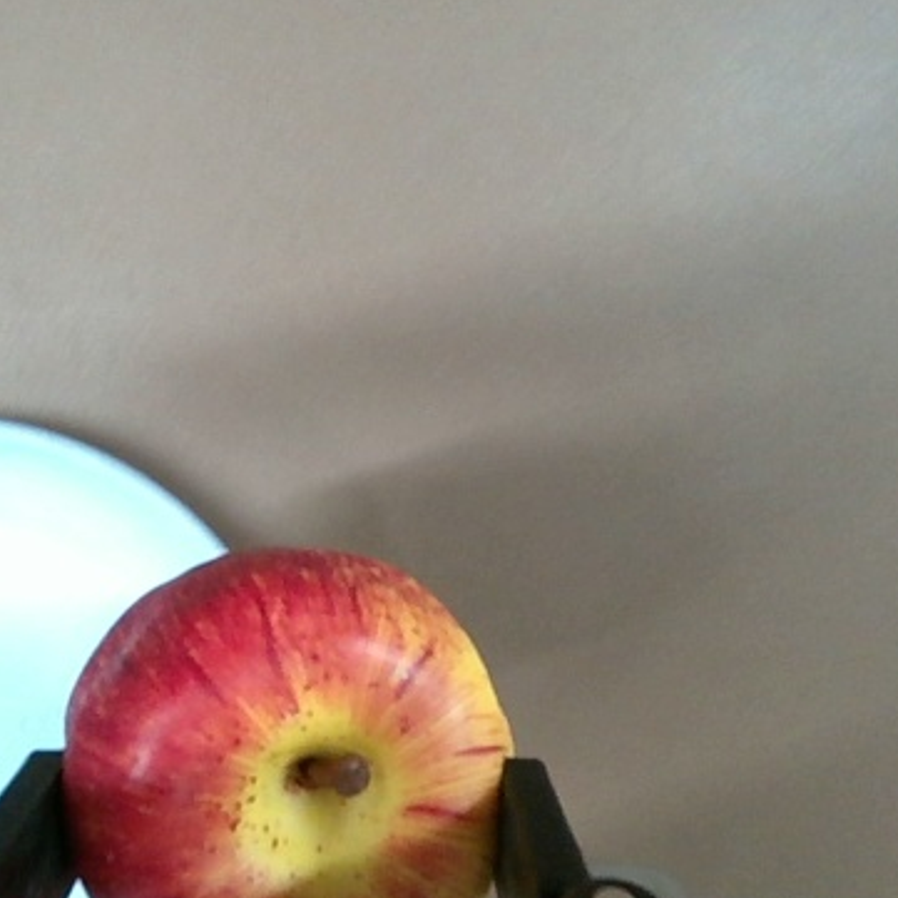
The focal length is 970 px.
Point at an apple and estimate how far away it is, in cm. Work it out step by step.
Position in the image: (292, 730)
Edges: (63, 779), (498, 779)
Size in pixels = 498 − 63 = 435 px
Physical size ≈ 6.4 cm
Depth = focal length × physical size ÷ size in pixels = 970 × 6.4 ÷ 435 = 14.3 cm
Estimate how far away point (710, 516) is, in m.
0.312
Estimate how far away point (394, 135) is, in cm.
28.8
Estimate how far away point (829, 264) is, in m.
0.307
